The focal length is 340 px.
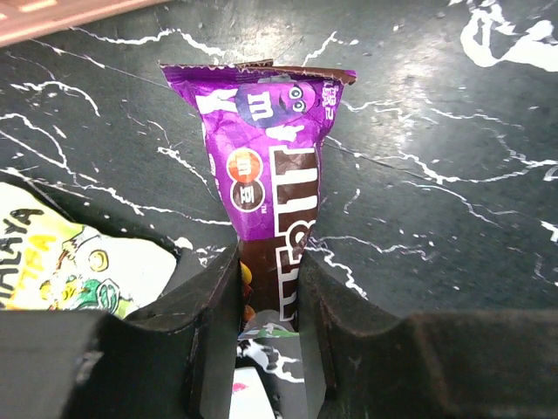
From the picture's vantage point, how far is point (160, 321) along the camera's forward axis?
0.068 metres

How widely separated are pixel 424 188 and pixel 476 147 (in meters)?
0.029

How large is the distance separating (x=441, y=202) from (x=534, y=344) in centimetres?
14.4

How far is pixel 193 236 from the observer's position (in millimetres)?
171

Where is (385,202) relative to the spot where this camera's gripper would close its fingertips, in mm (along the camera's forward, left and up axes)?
(14, -56, 24)

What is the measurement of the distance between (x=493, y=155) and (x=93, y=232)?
0.625ft

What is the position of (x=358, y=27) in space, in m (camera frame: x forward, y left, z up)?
(0.142, -0.036, 0.077)

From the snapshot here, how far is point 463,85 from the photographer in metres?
0.147

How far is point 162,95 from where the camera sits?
5.98 inches

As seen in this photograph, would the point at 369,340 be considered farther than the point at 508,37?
No

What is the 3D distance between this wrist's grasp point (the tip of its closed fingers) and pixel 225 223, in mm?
32

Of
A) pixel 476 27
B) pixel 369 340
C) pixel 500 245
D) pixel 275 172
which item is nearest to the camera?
pixel 369 340

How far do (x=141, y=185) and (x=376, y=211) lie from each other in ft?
0.373

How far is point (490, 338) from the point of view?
32 mm

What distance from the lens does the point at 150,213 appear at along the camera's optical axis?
168mm

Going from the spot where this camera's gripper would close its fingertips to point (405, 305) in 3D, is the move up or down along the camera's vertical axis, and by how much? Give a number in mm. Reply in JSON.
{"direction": "down", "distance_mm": 30}

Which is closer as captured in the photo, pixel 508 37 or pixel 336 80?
pixel 336 80

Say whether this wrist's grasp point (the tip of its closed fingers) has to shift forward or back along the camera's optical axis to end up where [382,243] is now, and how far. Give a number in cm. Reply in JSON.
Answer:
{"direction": "forward", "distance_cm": 2.0}

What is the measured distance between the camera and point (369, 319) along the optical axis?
0.073 metres

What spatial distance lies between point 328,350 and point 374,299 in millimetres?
131

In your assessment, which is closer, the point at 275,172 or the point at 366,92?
the point at 275,172

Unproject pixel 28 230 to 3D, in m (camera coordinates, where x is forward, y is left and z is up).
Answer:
(0.159, 0.115, -0.009)

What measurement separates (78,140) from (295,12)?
113 millimetres

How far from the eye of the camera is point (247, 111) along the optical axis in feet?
0.357

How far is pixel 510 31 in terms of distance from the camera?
14.1cm

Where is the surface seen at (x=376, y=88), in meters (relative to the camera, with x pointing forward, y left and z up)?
(0.149, -0.045, 0.054)

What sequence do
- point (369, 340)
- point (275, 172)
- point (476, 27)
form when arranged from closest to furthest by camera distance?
point (369, 340) → point (275, 172) → point (476, 27)
